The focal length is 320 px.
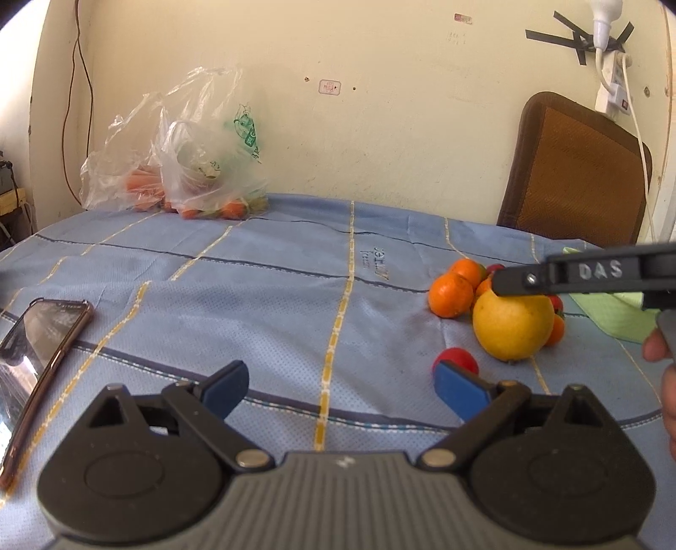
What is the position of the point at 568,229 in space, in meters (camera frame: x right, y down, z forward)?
(0.423, -0.118, 0.479)

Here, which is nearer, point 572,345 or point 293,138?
point 572,345

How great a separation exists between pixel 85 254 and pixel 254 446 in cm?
35.1

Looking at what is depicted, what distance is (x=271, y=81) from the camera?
0.420 metres

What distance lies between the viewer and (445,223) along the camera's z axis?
49.8 cm

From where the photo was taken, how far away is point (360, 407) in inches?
6.41

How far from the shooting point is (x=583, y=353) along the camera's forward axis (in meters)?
0.228

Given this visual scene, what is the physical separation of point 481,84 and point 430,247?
29.5 cm

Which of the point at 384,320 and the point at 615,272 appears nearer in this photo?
the point at 615,272

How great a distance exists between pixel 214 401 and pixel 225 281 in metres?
0.173

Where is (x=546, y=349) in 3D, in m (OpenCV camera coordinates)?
(0.173, 0.050, 0.229)

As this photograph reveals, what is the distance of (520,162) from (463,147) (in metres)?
0.101

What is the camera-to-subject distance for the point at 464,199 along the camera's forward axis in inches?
19.58

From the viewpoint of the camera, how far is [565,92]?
37.2 centimetres

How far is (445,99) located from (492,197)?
0.187m

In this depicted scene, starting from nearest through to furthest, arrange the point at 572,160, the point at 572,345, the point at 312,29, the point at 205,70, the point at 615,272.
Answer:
the point at 615,272 → the point at 572,345 → the point at 205,70 → the point at 312,29 → the point at 572,160

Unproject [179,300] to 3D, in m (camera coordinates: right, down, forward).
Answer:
(-0.128, 0.007, 0.219)

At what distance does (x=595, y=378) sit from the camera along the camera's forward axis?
7.80 inches

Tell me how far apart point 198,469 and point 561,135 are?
0.605m

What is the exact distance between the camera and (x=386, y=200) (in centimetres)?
51.1

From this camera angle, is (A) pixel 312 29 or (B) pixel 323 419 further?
(A) pixel 312 29

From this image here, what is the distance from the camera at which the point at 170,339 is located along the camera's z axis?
18.5cm

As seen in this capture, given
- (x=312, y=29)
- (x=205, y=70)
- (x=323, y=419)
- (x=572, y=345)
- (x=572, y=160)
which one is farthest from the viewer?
(x=572, y=160)
